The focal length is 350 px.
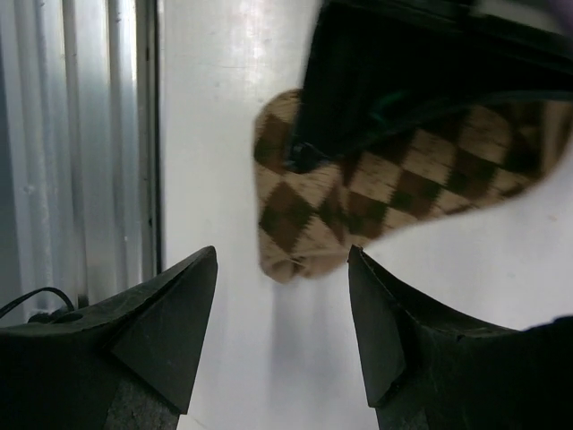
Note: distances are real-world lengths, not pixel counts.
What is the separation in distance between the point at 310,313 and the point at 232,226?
0.075 metres

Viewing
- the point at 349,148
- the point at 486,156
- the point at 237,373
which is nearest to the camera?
the point at 349,148

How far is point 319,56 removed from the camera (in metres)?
0.137

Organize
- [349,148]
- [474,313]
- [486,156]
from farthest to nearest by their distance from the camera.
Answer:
1. [474,313]
2. [486,156]
3. [349,148]

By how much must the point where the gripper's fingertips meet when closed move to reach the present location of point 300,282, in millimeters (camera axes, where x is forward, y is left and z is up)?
(74, -9, -25)

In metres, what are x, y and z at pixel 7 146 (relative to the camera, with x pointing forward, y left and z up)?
(0.225, 0.185, 0.043)

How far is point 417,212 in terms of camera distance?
0.204 m

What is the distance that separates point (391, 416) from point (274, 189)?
0.368ft

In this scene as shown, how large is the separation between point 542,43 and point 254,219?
6.36 inches

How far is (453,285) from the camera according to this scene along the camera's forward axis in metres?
0.213

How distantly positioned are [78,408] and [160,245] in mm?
177

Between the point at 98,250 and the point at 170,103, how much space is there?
0.357 feet

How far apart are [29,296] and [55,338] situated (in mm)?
243

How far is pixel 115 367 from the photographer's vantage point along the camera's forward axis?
0.221 ft

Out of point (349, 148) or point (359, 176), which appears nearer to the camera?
point (349, 148)

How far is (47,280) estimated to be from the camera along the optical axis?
0.781 ft

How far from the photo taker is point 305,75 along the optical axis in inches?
5.66

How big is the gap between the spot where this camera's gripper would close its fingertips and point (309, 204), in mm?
31

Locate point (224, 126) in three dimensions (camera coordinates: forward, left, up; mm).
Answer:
(213, 42, 52)

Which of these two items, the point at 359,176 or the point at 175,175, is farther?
the point at 175,175

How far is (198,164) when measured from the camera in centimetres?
21.9

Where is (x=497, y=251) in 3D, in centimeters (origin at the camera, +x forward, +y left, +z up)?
(20.7, -12.0, -2.2)

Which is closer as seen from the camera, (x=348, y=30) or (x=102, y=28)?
(x=348, y=30)

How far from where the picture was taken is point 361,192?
0.201 meters

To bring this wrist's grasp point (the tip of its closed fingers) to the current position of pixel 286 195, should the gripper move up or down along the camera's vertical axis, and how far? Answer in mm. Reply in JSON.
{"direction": "up", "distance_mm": 27}

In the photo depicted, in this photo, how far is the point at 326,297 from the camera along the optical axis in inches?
8.78

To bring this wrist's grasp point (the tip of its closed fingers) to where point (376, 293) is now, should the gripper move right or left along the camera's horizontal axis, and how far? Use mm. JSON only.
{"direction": "right", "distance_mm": 28}
